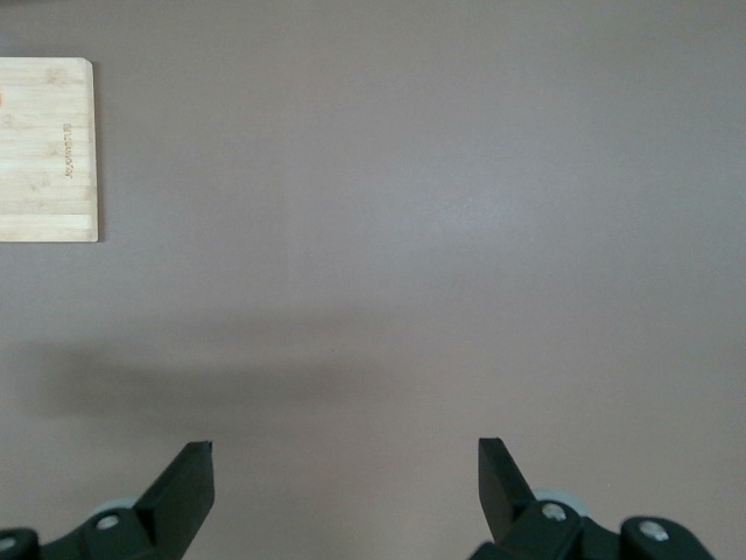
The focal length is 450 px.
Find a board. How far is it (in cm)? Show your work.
Location: (48, 128)
Opposite edges: (48, 58), (48, 240)
Apparent span = 240 - 58 = 182 px
Physical span ~ 23.8 cm
Depth = focal length * physical span / apparent span = 450 * 23.8 / 182 = 58.8 cm
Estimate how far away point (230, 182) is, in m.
0.605
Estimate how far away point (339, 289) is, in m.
0.611
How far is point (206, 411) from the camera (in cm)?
62.6
